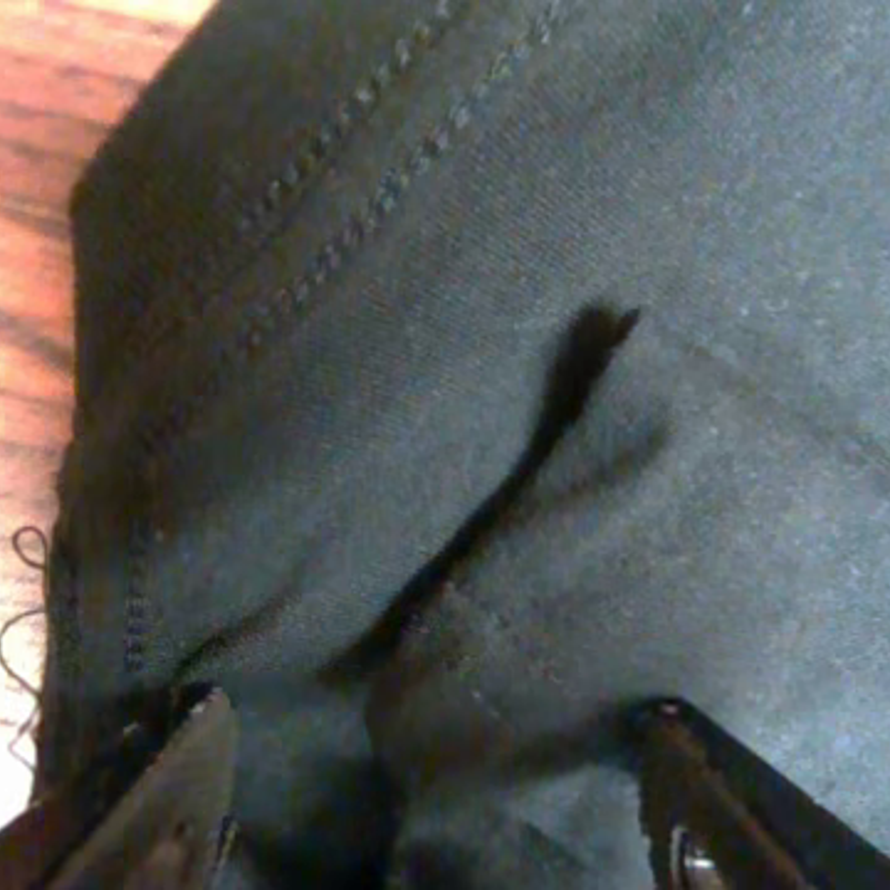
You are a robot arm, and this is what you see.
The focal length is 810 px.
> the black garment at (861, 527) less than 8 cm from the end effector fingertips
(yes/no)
yes
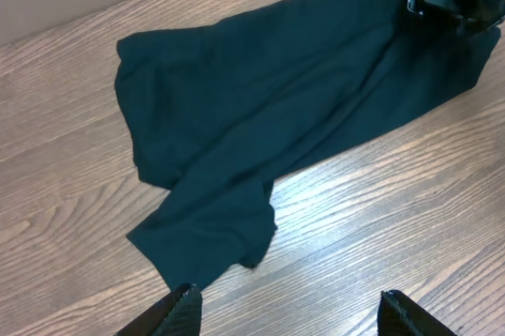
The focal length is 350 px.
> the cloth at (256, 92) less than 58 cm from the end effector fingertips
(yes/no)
yes
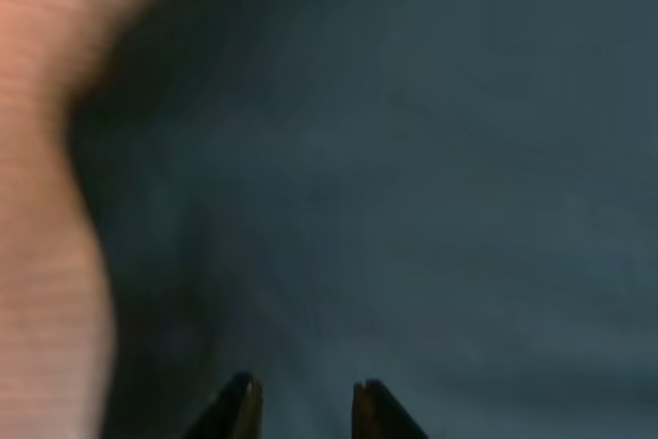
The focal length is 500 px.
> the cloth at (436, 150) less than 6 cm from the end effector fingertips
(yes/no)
no
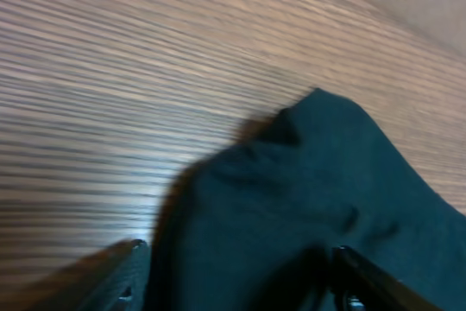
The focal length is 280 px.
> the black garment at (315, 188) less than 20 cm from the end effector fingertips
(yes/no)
yes
